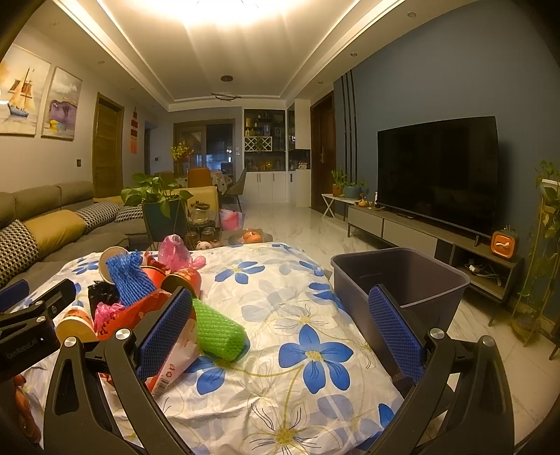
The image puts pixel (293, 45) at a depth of two hundred twenty-three centimetres.
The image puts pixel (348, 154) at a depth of three hundred three centimetres.
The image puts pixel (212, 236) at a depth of one hundred six centimetres.
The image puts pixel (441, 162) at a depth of one hundred thirty-one centimetres.
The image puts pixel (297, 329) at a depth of twenty-seven centimetres.
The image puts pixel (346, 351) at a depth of twenty-four centimetres.
